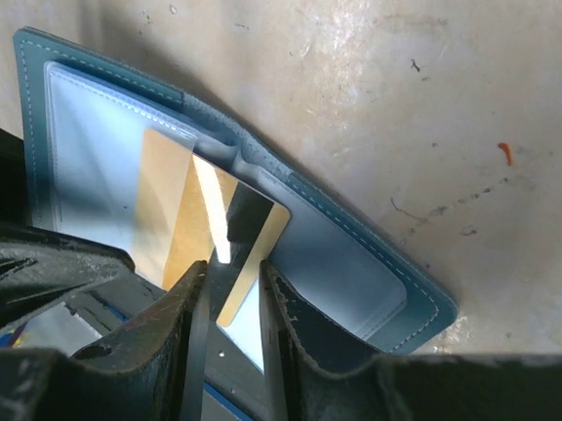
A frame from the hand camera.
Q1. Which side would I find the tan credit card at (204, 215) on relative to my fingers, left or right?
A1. left

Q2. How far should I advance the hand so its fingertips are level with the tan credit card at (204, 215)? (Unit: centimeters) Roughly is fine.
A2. 1 centimeter

